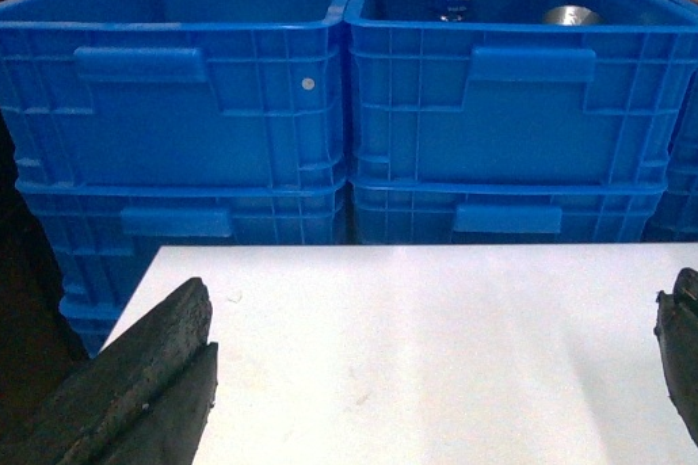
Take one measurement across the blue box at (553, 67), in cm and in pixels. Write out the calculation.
True size ~ 29.5 cm
Edge pixels: (352, 65), (694, 69)
Size in the image = sqrt((694 - 352)**2 + (69 - 65)**2) = 342 px
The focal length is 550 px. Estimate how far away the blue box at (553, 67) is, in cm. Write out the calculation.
Distance from the camera = focal length * true size / size in the image = 550 * 29.5 / 342 = 47.4 cm
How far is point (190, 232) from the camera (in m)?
0.518
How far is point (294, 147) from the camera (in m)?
0.482
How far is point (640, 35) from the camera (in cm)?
44.9
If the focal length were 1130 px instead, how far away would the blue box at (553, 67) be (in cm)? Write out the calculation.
Distance from the camera = focal length * true size / size in the image = 1130 * 29.5 / 342 = 97.5 cm
